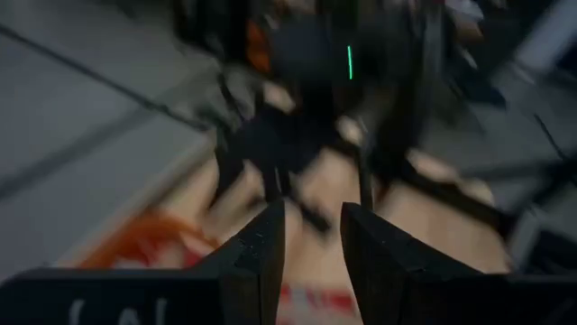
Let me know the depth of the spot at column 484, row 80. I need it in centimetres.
About 339.4 cm.
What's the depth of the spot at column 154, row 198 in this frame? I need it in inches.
About 21.2 in.
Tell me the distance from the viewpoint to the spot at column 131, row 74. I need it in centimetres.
About 254.0 cm.
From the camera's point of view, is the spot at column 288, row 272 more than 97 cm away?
No.
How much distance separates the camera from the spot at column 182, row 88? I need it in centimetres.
About 260.2 cm.
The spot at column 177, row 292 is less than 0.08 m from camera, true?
Yes.
